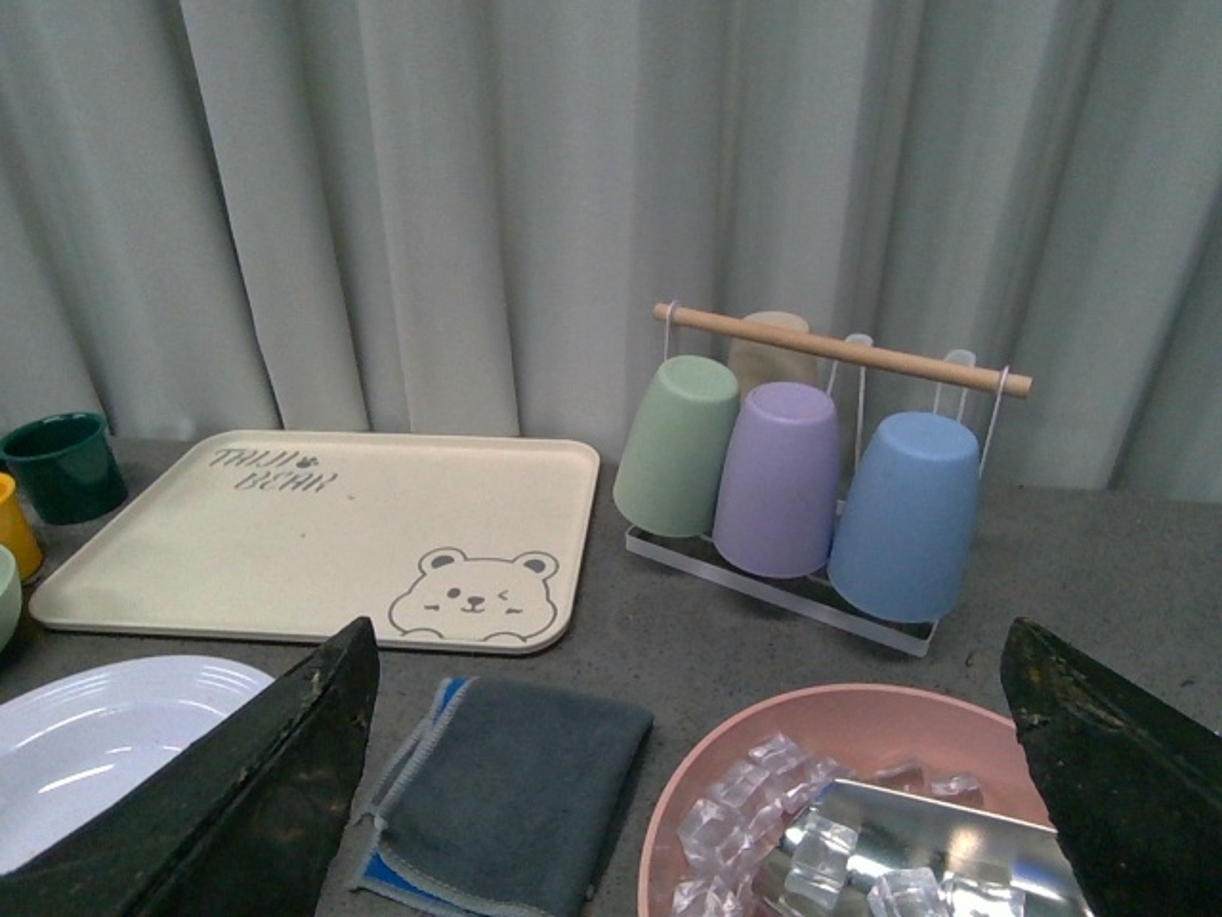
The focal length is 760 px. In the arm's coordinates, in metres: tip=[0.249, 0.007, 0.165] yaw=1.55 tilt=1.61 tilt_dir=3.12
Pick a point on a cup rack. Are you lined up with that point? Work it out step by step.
Cup rack: at (778, 591)
Where the gripper would land if lowered vertically: below the image
Gap right in the image ~ 0.098 m
Gap up in the image ~ 0.350 m
Image right, in the arm's axes = (cos(yaw), sin(yaw)) = (cos(1.55), sin(1.55)) = (0.021, 1.000)
Image up, in the arm's axes = (-sin(yaw), cos(yaw)) = (-1.000, 0.021)
Move = gap right * image right + gap up * image up = 0.098 * (0.021, 1.000) + 0.350 * (-1.000, 0.021) = (-0.348, 0.105) m
Target = tip + move = (0.249, 0.007) + (-0.348, 0.105) = (-0.099, 0.112) m
Length of the move = sqrt((-0.348)**2 + 0.105**2) = 0.363 m
Lined up (within 0.02 m)? 0.363 >= 0.02, so no
